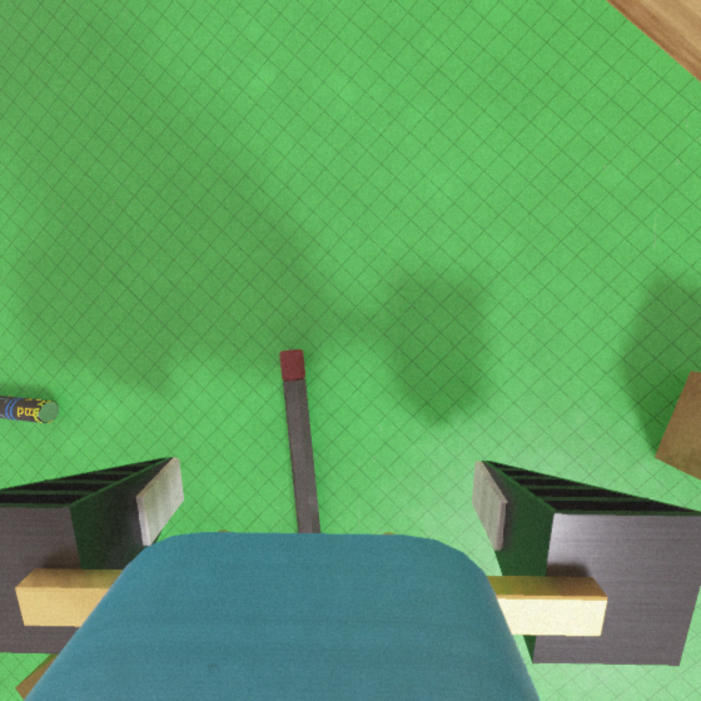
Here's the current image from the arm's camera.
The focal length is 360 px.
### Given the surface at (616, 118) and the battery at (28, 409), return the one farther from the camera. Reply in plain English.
Farther: the battery at (28, 409)

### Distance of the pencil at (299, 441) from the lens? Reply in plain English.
Depth: 6.0 inches.

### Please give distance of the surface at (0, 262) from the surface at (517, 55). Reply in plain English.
Around 9.7 inches, point to point.

